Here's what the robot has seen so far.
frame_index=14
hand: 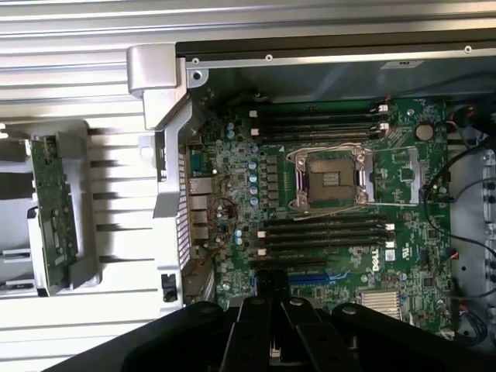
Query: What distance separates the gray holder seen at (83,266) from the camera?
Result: About 35.7 cm from the camera.
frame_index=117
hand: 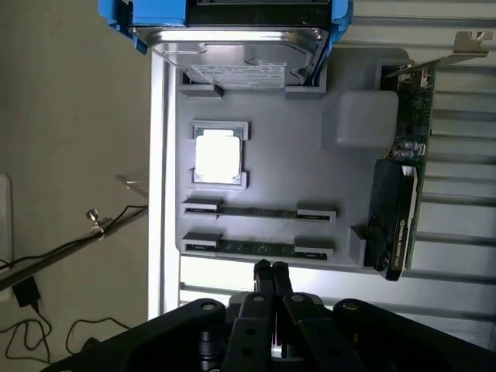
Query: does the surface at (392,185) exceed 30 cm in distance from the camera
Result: Nope.
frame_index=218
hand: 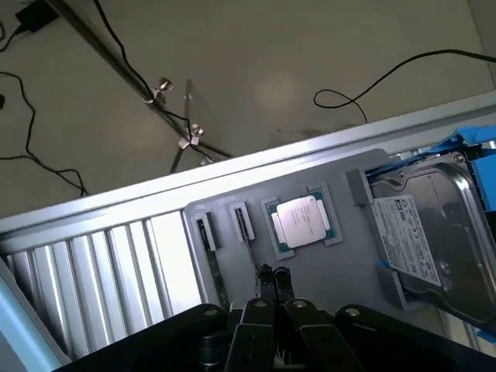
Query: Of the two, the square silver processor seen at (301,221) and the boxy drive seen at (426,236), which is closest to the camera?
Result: The boxy drive is in front.
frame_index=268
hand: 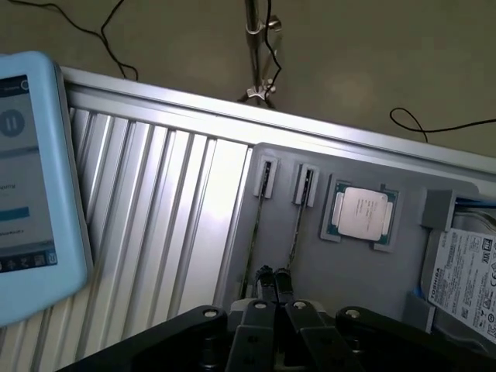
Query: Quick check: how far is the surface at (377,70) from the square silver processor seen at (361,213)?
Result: Straight line: 104.9 cm.
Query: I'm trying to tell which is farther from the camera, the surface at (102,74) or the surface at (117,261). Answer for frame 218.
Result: The surface at (102,74), it's more distant.
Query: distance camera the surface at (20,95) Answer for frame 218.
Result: Roughly 117.5 cm.
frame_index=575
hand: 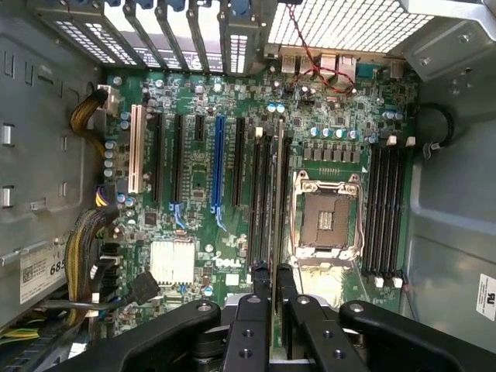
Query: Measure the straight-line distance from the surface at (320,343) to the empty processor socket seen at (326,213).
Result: Looks like 25.0 cm.
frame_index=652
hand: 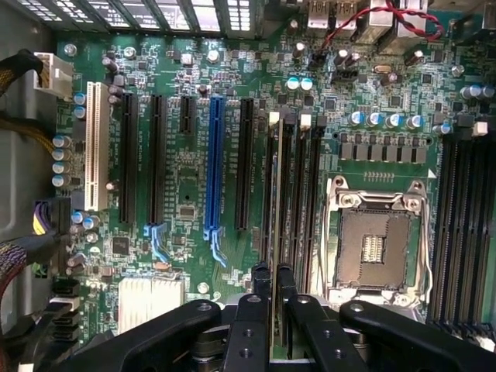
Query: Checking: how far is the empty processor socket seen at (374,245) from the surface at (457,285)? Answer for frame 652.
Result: They're about 6.9 cm apart.
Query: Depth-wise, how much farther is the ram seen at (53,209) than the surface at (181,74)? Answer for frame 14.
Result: My estimate is 10.7 cm.
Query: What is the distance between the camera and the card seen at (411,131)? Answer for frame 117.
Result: The card seen at (411,131) sits about 21.9 cm away.
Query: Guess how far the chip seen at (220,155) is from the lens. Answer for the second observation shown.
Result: 28.9 cm or so.
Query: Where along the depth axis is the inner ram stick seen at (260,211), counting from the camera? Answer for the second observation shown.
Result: Approximately 30.5 cm.
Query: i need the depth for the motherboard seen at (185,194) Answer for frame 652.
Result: About 21.9 cm.
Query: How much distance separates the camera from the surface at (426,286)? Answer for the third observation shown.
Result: The camera is 21.1 cm from the surface at (426,286).
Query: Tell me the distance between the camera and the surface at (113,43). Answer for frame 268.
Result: 113.9 cm from the camera.
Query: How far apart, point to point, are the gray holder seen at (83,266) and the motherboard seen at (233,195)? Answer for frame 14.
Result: My estimate is 19.6 cm.
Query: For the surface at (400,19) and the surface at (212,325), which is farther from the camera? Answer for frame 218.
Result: The surface at (400,19) is the more distant one.
